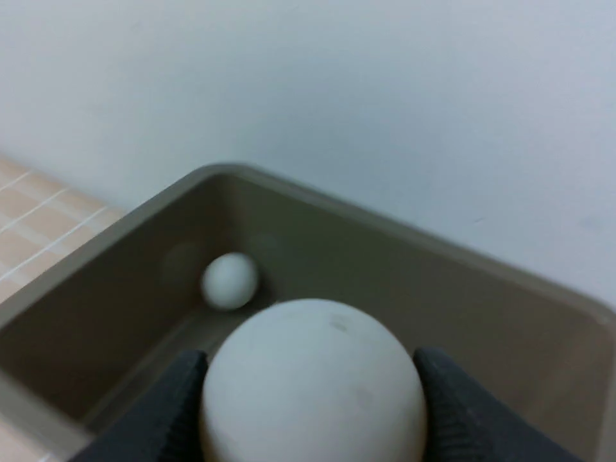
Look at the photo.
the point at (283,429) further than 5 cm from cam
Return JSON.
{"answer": true}
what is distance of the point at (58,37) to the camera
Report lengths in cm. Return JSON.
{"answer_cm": 47.4}
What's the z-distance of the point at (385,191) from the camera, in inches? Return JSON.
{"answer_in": 15.4}
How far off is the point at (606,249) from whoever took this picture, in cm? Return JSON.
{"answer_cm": 33.9}
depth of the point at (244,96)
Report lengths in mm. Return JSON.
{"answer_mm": 406}
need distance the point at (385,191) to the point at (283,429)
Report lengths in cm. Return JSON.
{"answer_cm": 31.4}
